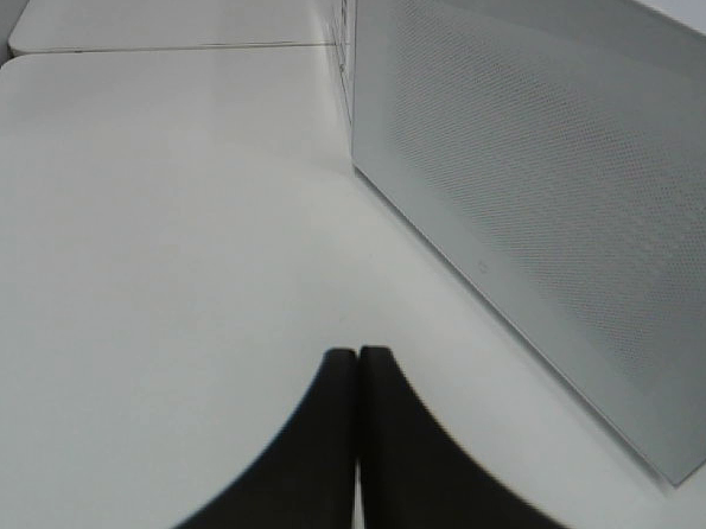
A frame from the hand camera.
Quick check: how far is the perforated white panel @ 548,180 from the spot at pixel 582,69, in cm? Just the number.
6.9

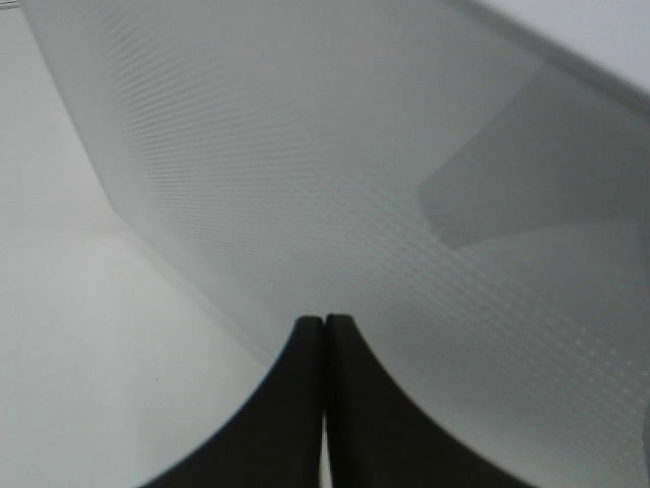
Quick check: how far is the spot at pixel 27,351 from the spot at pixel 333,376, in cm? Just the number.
24.2

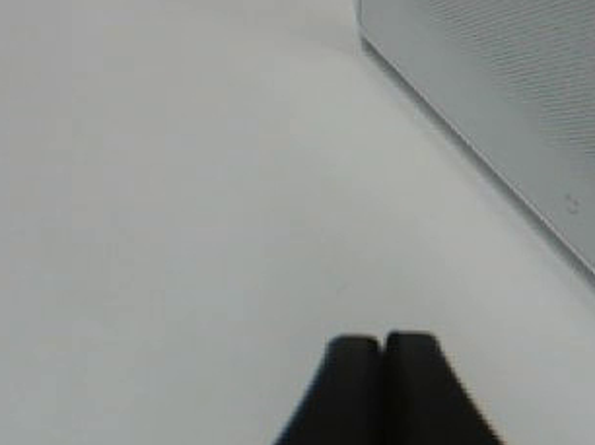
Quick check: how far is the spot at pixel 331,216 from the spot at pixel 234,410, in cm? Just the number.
10.7

